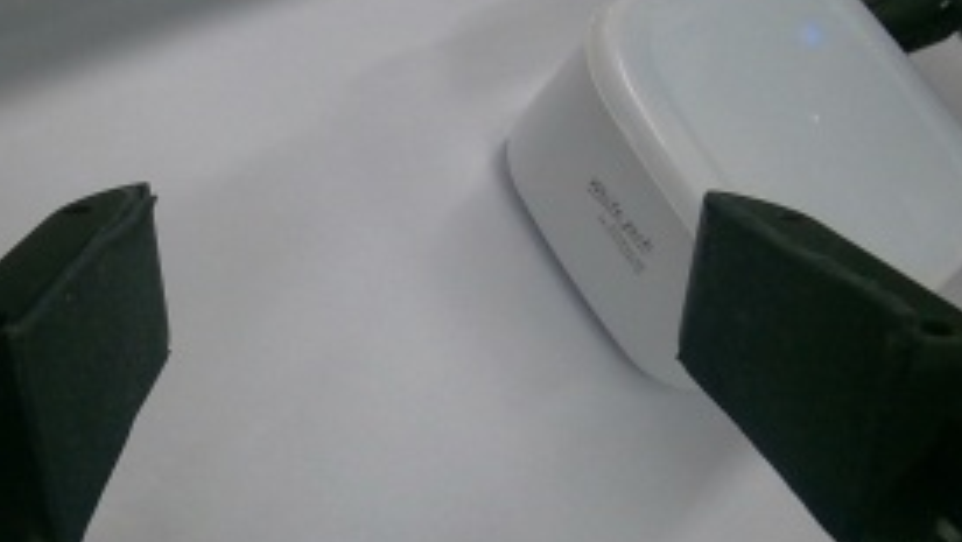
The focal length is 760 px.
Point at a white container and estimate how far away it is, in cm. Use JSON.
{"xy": [736, 89], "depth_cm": 20.5}
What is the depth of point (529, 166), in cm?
23.2
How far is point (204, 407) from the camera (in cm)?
18.5
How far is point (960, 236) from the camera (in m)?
0.21
